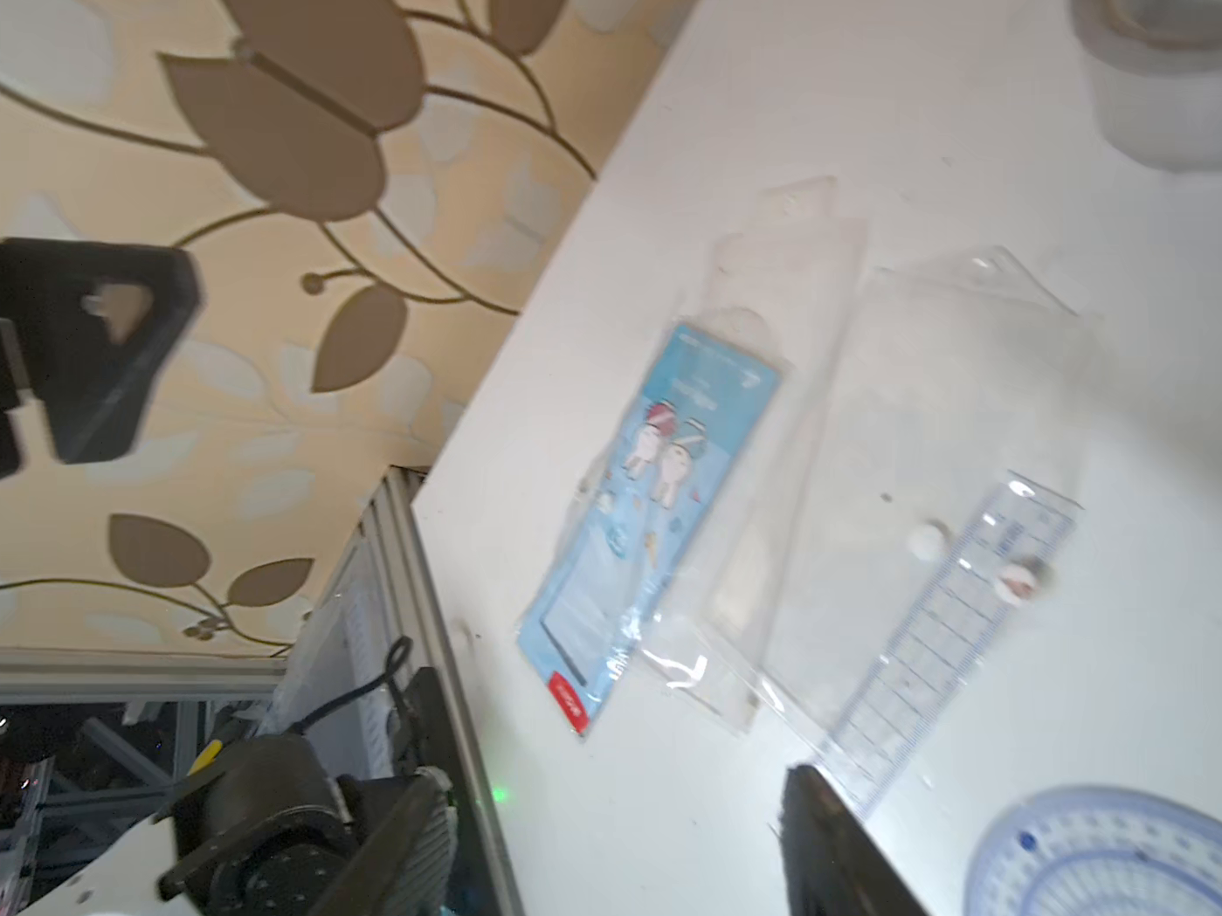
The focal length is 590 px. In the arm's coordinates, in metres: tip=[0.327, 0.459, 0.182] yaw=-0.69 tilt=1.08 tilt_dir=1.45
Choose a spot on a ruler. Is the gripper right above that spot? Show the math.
Ruler: pixel (1021, 523)
Going straight down, the gripper lands at: (941, 767)
Error right in the image ≈ 0.040 m
Error up in the image ≈ 0.073 m
Image right, in the arm's axes = (cos(yaw), sin(yaw)) = (cos(-0.69), sin(-0.69)) = (0.771, -0.637)
Image up, in the arm's axes = (-sin(yaw), cos(yaw)) = (0.637, 0.771)
Move = error right · image right + error up · image up = 0.040 · (0.771, -0.637) + 0.073 · (0.637, 0.771) = (0.077, 0.031) m
Target = tip + move = (0.327, 0.459) + (0.077, 0.031) = (0.404, 0.490) m
Distance to move = √(0.077² + 0.031²) = 0.083 m
Lined up (within 0.02 m)? 0.083 ≥ 0.02, so no
